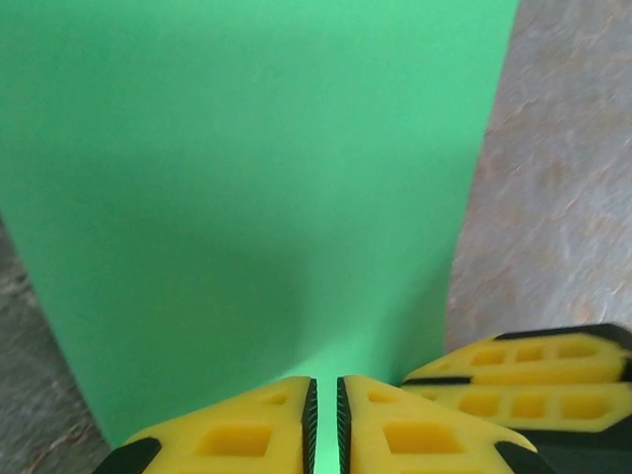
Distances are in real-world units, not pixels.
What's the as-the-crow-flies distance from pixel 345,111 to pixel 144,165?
46 millimetres

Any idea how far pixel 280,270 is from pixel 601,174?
190 millimetres

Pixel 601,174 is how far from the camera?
208 millimetres

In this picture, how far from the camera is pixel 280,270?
97 millimetres

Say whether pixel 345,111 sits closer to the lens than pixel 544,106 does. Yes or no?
yes

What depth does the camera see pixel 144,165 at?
75 millimetres

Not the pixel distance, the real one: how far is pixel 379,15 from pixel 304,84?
25 millimetres

